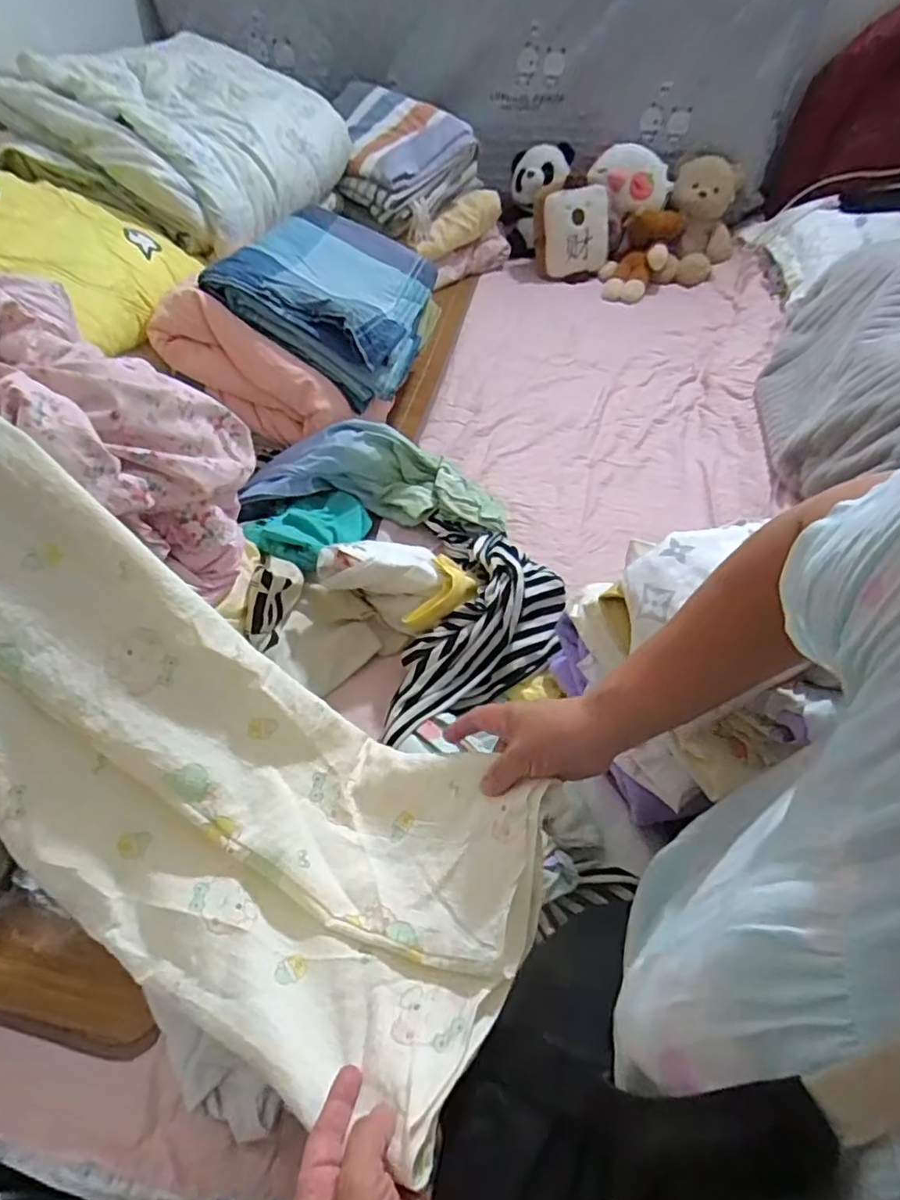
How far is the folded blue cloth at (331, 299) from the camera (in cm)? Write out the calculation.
Edge pixels: (215, 261), (391, 399)
True size ≈ 34.7 cm
Size in pixels = √((391 − 215)² + (399 − 261)²) = 224 px
Focal length ≈ 620 px
Depth = focal length × true size ÷ size in pixels = 620 × 34.7 ÷ 224 = 96.0 cm
